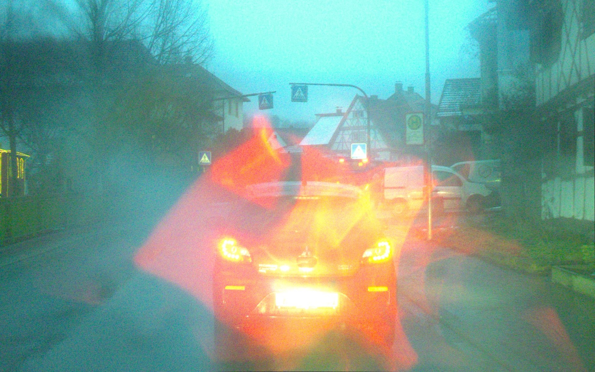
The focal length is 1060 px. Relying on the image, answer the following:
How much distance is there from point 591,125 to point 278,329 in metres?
11.2

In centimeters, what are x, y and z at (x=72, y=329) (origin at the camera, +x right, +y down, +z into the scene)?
(-221, 144, 1051)

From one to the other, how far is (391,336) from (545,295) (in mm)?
4791

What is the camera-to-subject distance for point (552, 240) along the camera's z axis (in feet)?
59.3

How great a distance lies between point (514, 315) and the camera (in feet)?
37.0

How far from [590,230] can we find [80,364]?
452 inches

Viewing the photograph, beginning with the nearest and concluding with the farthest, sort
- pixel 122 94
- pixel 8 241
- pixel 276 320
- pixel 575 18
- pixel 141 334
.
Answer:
pixel 276 320, pixel 141 334, pixel 575 18, pixel 8 241, pixel 122 94

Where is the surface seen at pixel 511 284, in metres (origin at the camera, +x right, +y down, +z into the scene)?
(2.93, 1.37, 14.42)

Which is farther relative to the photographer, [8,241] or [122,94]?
[122,94]

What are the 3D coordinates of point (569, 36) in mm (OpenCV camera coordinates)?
(5003, -2645, 19414)

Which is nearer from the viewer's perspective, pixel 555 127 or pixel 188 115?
pixel 555 127

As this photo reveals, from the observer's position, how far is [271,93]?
199 feet

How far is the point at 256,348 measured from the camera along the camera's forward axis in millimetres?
8467

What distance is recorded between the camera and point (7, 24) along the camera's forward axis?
23791 mm

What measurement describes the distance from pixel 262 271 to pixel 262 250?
17 cm

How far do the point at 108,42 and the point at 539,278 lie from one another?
25.9m

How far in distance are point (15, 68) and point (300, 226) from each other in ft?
58.7

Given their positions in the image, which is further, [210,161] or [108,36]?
[210,161]

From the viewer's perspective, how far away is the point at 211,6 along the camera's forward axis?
37.5m

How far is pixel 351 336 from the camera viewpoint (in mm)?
8510

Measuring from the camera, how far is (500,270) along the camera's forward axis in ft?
53.5

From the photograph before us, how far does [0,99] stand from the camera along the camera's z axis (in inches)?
955

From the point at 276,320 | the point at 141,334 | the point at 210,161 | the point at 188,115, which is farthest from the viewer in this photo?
the point at 210,161
